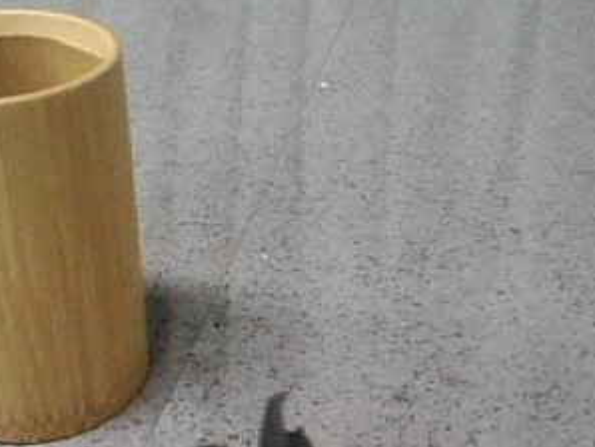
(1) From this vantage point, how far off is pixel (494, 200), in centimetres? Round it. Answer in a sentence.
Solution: From the viewpoint of this photo, pixel (494, 200) is 49 centimetres away.
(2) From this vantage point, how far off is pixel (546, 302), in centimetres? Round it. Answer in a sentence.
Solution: From the viewpoint of this photo, pixel (546, 302) is 42 centimetres away.
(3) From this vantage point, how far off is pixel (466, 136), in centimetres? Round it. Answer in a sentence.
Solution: From the viewpoint of this photo, pixel (466, 136) is 55 centimetres away.
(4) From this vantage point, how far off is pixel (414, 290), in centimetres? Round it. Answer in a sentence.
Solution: From the viewpoint of this photo, pixel (414, 290) is 42 centimetres away.
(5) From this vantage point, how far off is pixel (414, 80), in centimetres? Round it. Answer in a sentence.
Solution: From the viewpoint of this photo, pixel (414, 80) is 62 centimetres away.
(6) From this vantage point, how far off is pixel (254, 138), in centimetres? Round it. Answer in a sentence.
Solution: From the viewpoint of this photo, pixel (254, 138) is 55 centimetres away.
